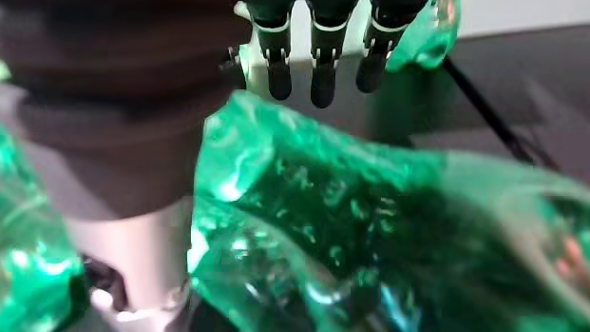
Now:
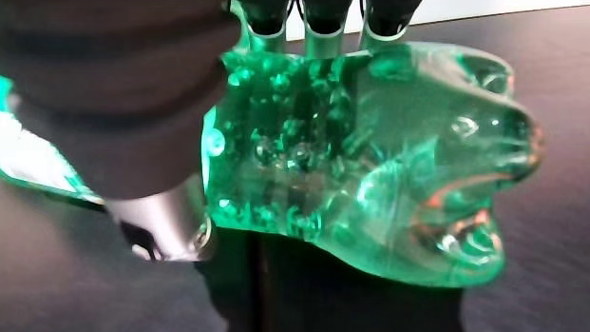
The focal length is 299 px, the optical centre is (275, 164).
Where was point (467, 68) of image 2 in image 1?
moved
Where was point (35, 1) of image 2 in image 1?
on the gripper
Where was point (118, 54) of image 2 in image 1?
on the gripper
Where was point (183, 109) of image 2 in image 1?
on the gripper
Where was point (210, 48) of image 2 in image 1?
on the gripper
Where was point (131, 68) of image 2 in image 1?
on the gripper
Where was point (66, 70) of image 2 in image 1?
on the gripper
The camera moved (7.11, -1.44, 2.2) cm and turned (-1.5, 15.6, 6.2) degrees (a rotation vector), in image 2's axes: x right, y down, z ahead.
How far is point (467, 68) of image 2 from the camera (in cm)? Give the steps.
Match in image 1: it moved, so can't triangulate
Estimated depth ≈ 9.5 cm
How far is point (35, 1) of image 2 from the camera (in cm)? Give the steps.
Match in image 1: it moves with the camera, so can't triangulate
Estimated depth ≈ 3.7 cm
